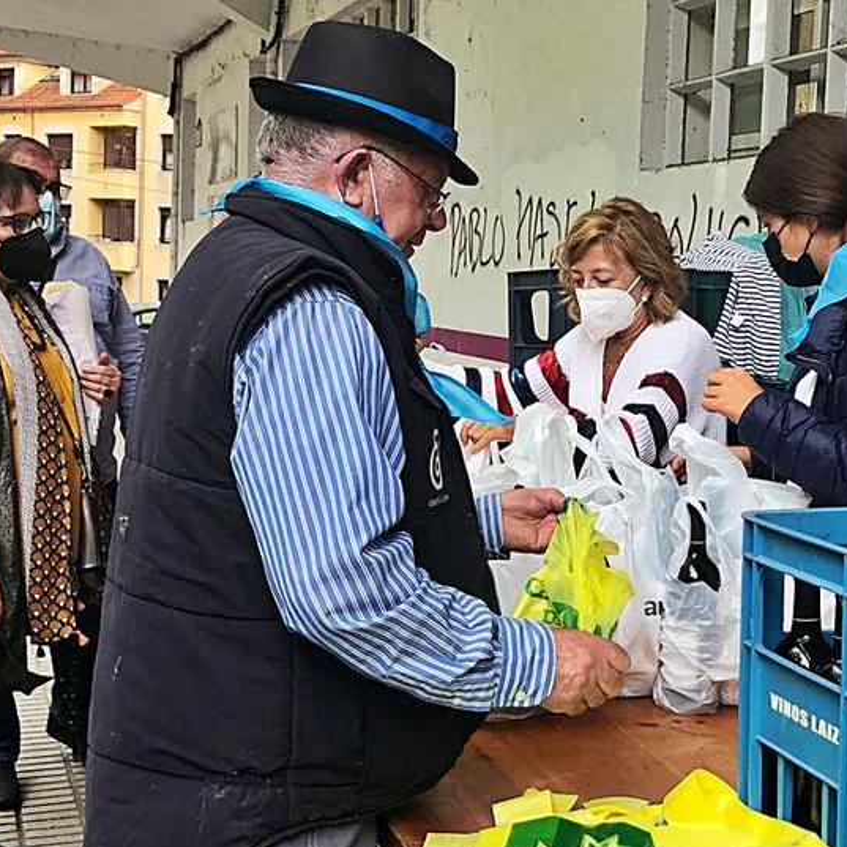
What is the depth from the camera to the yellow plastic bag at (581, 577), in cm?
272.3
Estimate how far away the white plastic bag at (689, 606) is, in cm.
276.4
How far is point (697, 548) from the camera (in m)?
2.775
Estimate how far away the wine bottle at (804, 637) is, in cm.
204.7
